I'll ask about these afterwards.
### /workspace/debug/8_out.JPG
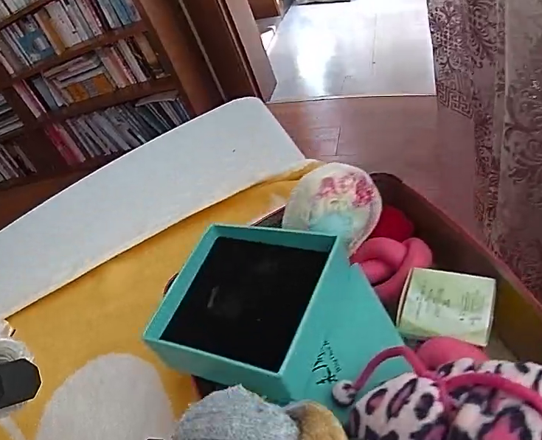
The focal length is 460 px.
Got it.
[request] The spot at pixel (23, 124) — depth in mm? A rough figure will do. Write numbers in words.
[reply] one thousand eight hundred eighteen millimetres
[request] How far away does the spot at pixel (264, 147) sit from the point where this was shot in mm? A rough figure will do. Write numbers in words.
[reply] four hundred eighty-three millimetres
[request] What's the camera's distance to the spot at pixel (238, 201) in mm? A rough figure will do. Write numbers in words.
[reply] four hundred ten millimetres
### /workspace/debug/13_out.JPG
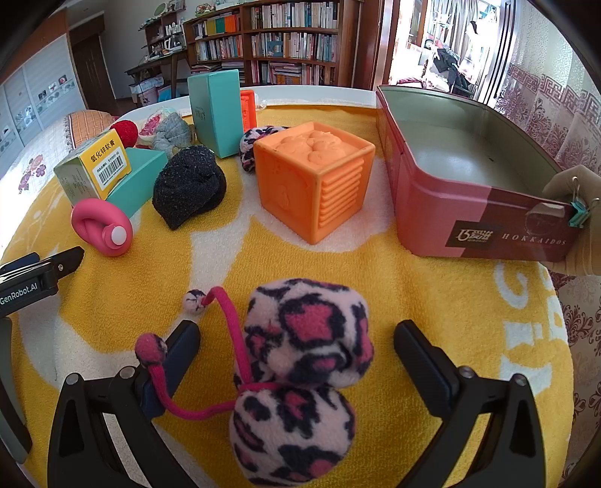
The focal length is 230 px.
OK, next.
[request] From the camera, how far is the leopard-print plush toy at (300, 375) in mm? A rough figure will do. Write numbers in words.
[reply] sixty-seven millimetres
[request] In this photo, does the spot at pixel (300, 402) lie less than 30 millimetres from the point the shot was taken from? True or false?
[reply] false
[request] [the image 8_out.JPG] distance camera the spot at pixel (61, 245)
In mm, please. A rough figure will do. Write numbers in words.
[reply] four hundred seventy-seven millimetres
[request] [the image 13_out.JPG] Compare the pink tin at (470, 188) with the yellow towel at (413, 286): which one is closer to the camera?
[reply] the pink tin
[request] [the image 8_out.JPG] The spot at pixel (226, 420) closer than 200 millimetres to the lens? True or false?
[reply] true
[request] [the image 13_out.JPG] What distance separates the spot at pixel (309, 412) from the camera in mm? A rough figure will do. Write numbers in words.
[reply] sixty-two millimetres
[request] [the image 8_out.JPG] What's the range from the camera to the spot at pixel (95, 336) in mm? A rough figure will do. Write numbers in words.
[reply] three hundred fifty-five millimetres
